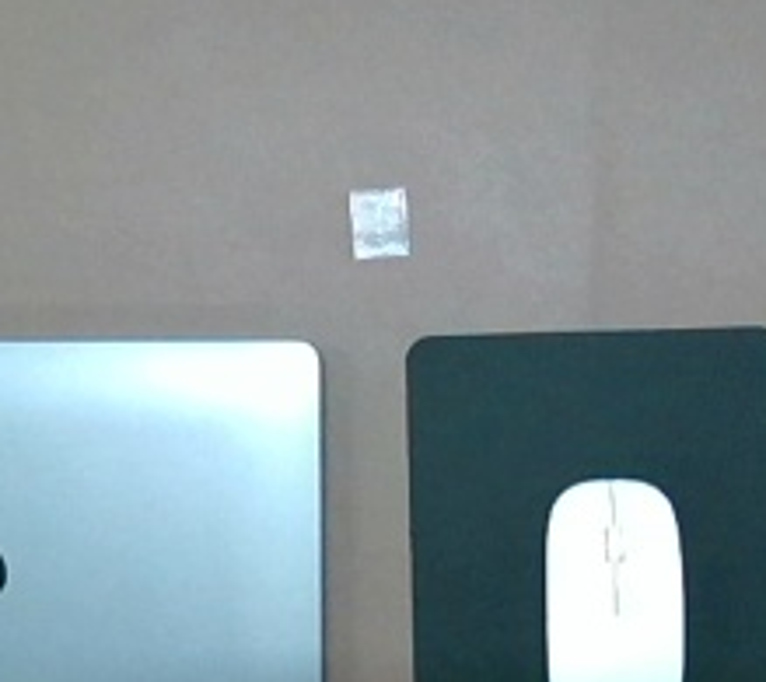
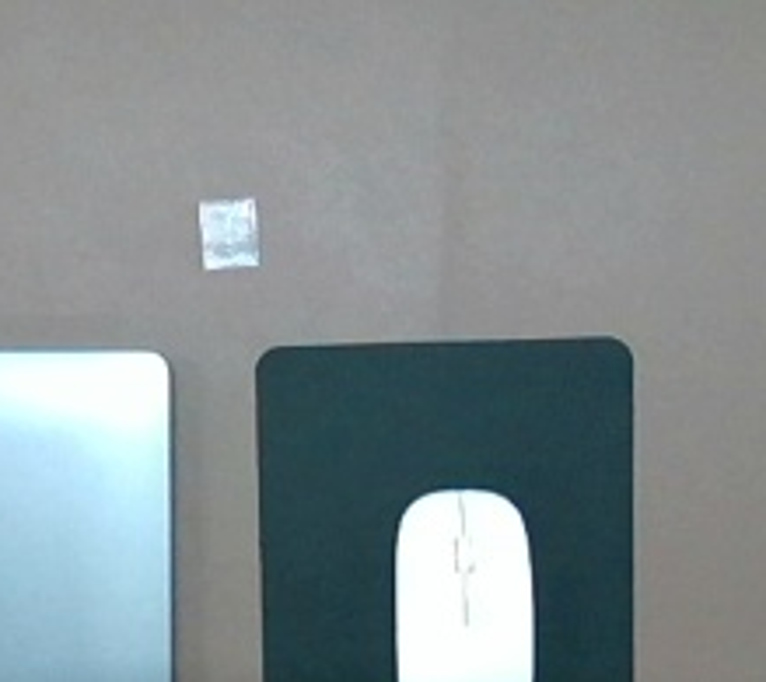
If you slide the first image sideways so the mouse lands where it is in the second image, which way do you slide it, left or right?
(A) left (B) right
(A)
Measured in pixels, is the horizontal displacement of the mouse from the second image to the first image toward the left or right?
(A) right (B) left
(A)
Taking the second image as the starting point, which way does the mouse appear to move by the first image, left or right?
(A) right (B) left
(A)
